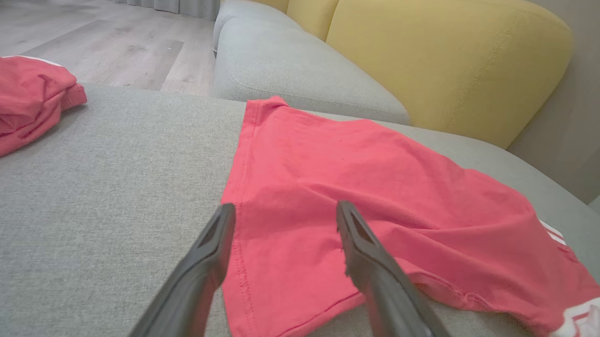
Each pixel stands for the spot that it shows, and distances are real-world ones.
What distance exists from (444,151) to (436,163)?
18.6 centimetres

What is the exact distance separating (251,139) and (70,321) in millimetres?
225

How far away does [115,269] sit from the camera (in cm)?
15.8

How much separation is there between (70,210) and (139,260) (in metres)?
0.072

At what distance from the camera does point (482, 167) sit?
1.484 ft

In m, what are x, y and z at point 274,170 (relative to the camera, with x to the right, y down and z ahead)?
(-0.024, 0.002, 0.241)

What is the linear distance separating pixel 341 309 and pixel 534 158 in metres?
0.944

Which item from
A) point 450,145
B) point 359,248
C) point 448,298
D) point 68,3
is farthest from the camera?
point 68,3

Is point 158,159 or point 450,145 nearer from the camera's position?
point 158,159

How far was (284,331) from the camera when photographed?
14.6cm

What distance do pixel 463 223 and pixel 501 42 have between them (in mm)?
628

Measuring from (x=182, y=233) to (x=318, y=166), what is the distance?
0.497 feet

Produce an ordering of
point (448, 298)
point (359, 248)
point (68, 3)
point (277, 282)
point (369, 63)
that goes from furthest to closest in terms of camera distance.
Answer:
1. point (68, 3)
2. point (369, 63)
3. point (448, 298)
4. point (277, 282)
5. point (359, 248)

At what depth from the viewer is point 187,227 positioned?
0.643 ft

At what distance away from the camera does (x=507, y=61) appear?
671 mm

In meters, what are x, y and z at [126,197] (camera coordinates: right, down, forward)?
(-0.142, 0.024, 0.203)

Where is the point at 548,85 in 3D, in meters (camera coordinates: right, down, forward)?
(0.672, -0.224, 0.728)

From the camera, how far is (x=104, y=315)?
13.7cm

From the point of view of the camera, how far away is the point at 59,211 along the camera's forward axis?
6.97 inches

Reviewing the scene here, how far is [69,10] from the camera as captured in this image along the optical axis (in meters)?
2.163

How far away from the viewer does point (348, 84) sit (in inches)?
30.66

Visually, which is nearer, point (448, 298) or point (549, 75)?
point (448, 298)

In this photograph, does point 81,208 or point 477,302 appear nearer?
point 81,208
